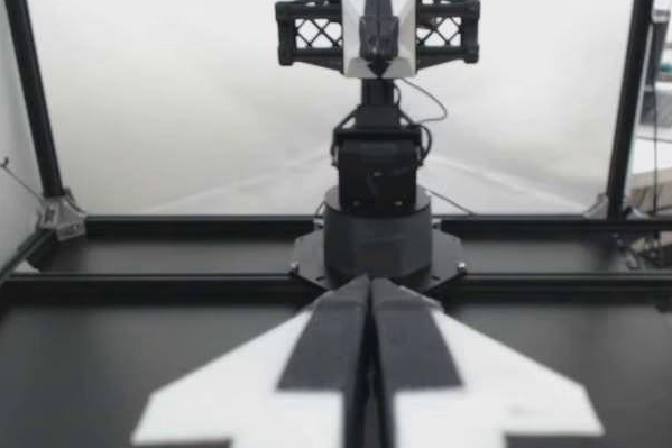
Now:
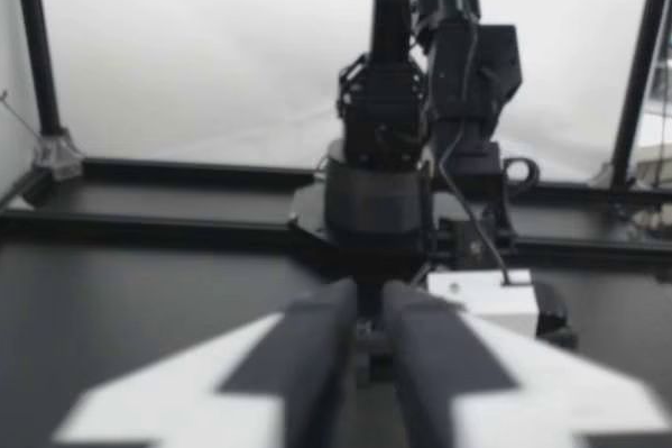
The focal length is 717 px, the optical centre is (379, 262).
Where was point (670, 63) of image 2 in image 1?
[660, 86]
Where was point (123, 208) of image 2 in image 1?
[127, 265]
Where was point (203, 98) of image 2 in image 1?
[201, 151]
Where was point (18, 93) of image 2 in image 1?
[19, 158]
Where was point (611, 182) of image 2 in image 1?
[608, 212]
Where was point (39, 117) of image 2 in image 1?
[41, 180]
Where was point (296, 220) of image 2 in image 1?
[297, 269]
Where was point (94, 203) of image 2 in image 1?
[99, 262]
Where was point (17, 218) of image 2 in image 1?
[22, 282]
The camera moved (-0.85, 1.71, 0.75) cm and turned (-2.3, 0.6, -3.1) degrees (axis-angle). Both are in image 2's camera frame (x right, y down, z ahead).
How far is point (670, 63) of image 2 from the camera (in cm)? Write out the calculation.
Match in image 1: (660, 86)
Lens distortion: small
With the camera's turn undone = (660, 86) rotated by (2.3, -0.6, 3.1) degrees = (664, 71)
Parallax in y = 71 − 63 = 8 px, too small to triangulate
Depth by eye ≈ 145.0 cm
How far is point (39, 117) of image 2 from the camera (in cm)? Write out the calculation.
Match in image 1: (41, 180)
Lens distortion: small
With the camera's turn undone = (41, 180) rotated by (2.3, -0.6, 3.1) degrees = (36, 132)
Parallax in y = 132 − 117 = 15 px
Pixels from centre = 132 − 262 = -130 px
Depth = (focal length × move down − pixels from centre × move ahead) / parallax = (717 × 1.71 − (-130) × 0.75) / 15 = (1226.07 − (-97.5)) / 15 = 1323.57 / 15 = 88.2 cm
